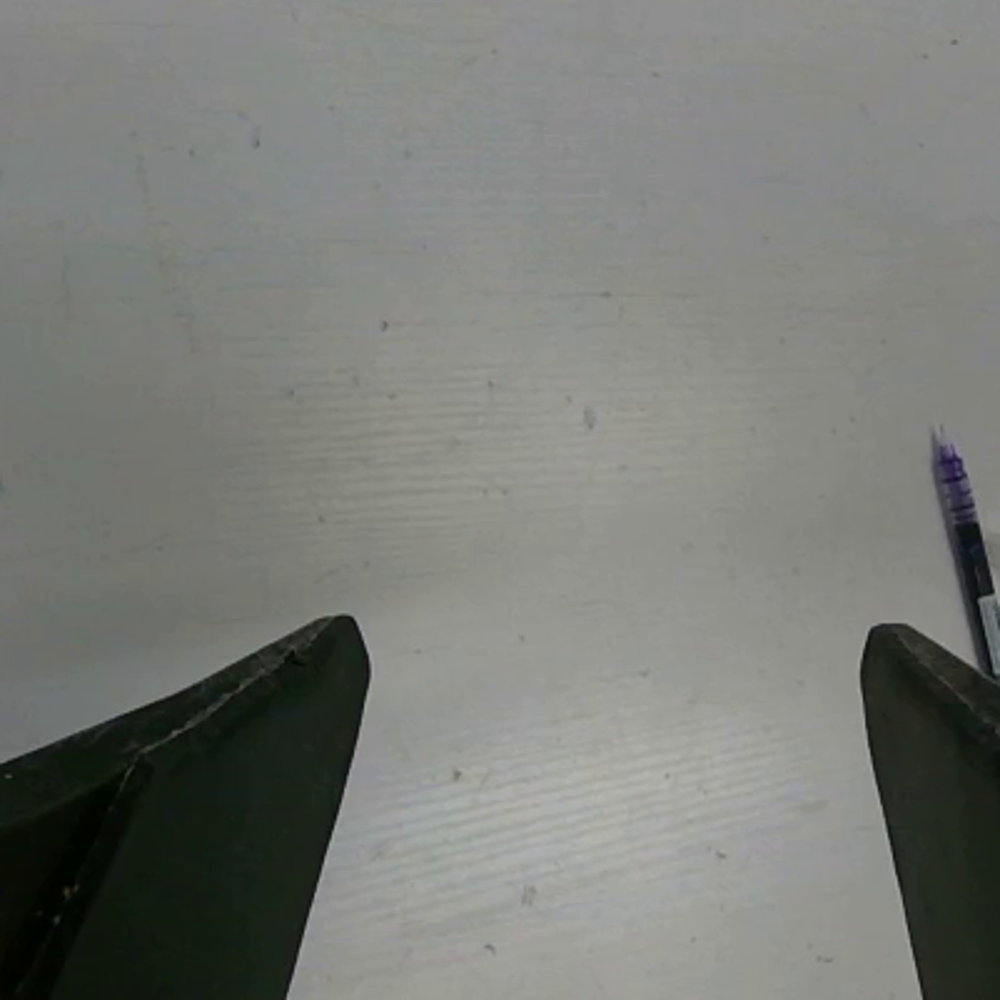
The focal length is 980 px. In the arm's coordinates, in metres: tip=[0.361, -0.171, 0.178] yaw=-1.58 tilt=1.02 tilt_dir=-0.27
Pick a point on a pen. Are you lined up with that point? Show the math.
Pen: pixel (966, 534)
Going straight down, the gripper lands at: (432, 628)
Offset right in the picture ≈ 0.193 m
Offset up in the picture ≈ 0.034 m
Picture right, in the arm's axes = (cos(yaw), sin(yaw)) = (cos(-1.58), sin(-1.58)) = (-0.009, -1.000)
Picture up, in the arm's axes = (-sin(yaw), cos(yaw)) = (1.000, -0.009)
Move = offset right · picture right + offset up · picture up = 0.193 · (-0.009, -1.000) + 0.034 · (1.000, -0.009) = (0.032, -0.193) m
Goal = tip + move = (0.361, -0.171) + (0.032, -0.193) = (0.393, -0.364) m
Length of the move = √(0.032² + (-0.193)²) = 0.196 m
Lined up (within 0.02 m)? 0.196 ≥ 0.02, so no
